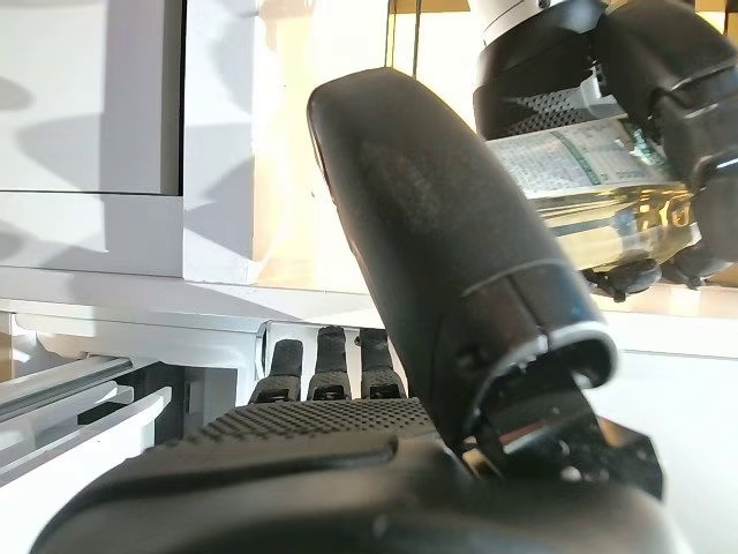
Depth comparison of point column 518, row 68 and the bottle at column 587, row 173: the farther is point column 518, row 68.
